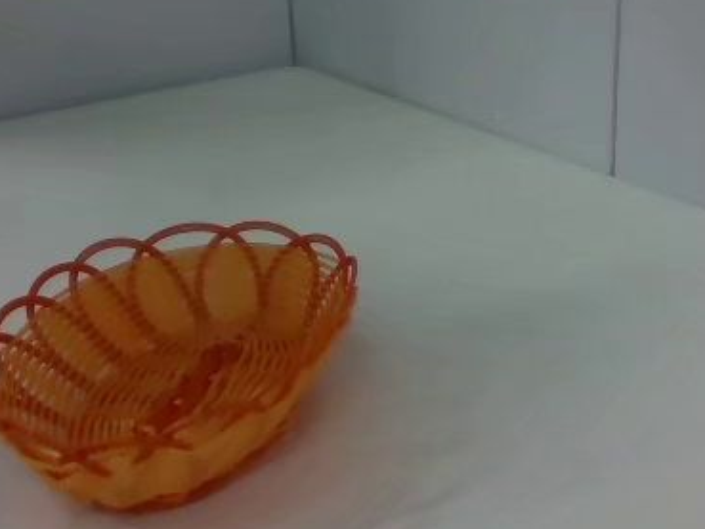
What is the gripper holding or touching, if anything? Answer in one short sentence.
No gripper is visible, and nothing is seen being held or touched by one.
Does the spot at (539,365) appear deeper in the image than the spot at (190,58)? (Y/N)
N
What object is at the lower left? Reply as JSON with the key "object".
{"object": "orange woven basket"}
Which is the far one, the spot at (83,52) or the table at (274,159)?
spot at (83,52)
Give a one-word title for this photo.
Basket
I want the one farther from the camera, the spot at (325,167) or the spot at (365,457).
spot at (325,167)
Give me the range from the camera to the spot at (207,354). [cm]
47.8
